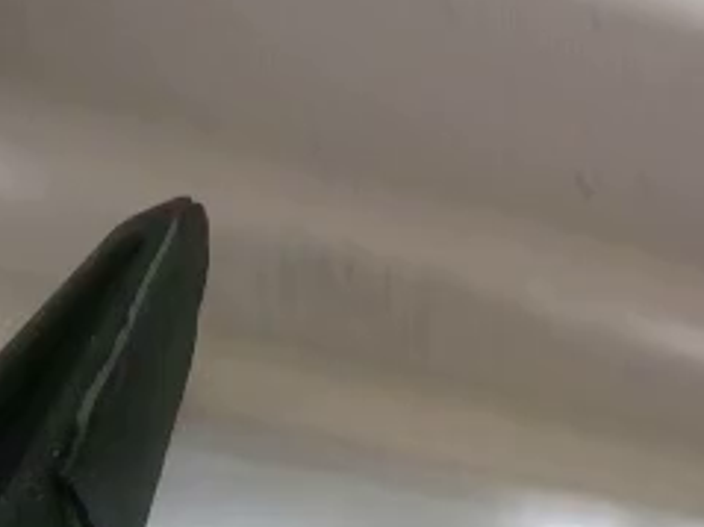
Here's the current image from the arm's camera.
From the lens, pixel (310,122) is about 0.290 m away.
distance from pixel (646,60) to pixel (45,16) is roughly 0.172 m
Looking through the camera, pixel (646,60) is about 0.279 m away.
The real-world distance between pixel (45,19) and pixel (310,122) is approximately 0.077 m.
Going straight from pixel (30,30) to pixel (590,145) covers 0.163 m.
